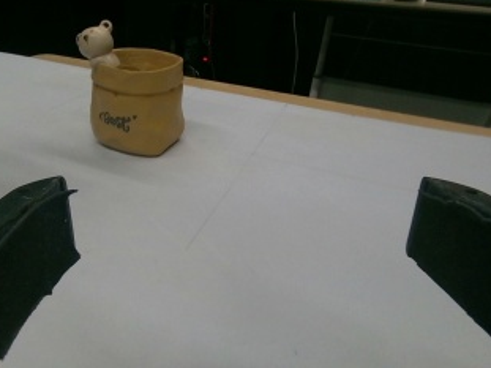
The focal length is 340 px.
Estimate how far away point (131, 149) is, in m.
0.30
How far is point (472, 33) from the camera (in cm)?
135.2
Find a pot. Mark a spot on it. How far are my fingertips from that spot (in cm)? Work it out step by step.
Where the fingertips would meet: at (238, 198), depth ≈ 11.2 cm
Pot: at (136, 101), depth ≈ 27.6 cm
Forward = object depth − fingertip depth = 27.6 − 11.2 = 16.4 cm
Right of the fingertips ≈ -6.9 cm
Down from the fingertips ≈ -6.8 cm
Straight-line distance = √(forward² + right² + down²) = √(16.4² + (-6.9)² + (-6.8)²) = 19.0 cm
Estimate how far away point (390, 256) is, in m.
0.21
